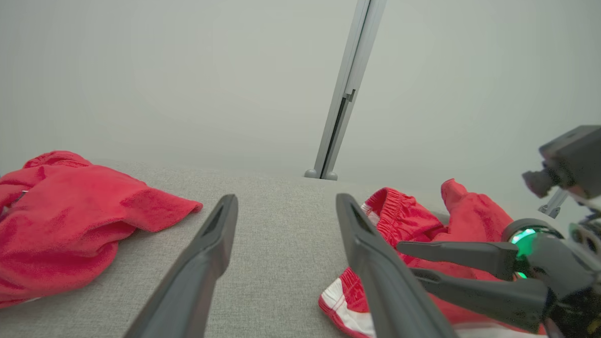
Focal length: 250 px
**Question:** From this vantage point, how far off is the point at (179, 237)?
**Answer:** 249 mm.

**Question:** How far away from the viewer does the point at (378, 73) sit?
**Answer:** 694 mm.

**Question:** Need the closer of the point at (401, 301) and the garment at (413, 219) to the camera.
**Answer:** The point at (401, 301).

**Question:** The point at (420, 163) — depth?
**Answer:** 846 mm.

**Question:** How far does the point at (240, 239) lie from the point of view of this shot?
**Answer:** 263 mm.

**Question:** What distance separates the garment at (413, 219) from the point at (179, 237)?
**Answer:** 252 mm.

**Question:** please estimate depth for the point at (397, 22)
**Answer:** 645 mm.

